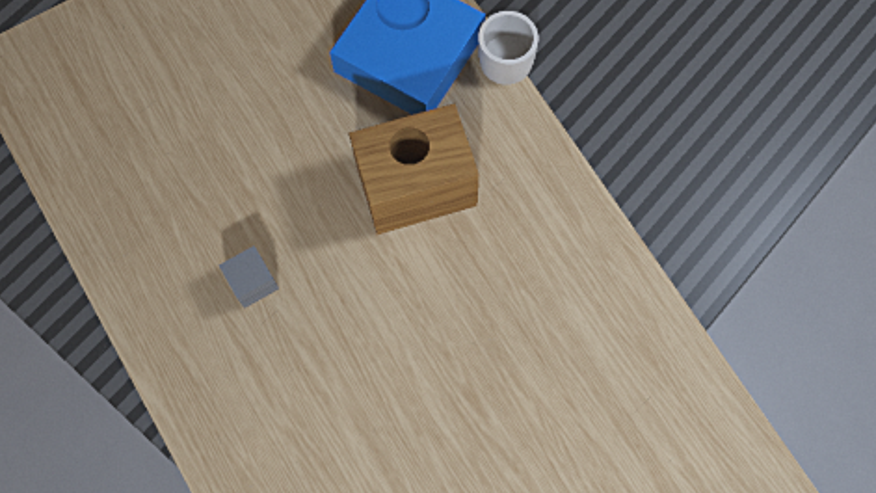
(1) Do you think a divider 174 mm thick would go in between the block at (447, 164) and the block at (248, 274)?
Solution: Nope.
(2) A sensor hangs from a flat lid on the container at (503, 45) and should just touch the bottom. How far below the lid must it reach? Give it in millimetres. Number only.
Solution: 32
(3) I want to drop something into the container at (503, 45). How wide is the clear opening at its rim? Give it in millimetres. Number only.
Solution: 40
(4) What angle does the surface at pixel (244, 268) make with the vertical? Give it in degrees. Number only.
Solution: 90
